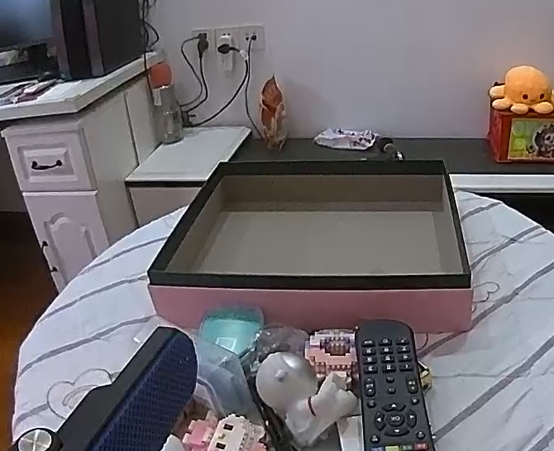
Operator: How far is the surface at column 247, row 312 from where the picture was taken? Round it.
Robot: 43 cm
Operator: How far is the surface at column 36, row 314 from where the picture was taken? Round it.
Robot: 168 cm
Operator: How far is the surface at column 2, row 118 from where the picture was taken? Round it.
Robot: 130 cm
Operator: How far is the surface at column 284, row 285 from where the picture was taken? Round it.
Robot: 42 cm
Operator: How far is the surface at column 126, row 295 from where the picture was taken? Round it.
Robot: 51 cm
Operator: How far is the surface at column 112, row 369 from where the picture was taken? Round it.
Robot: 42 cm
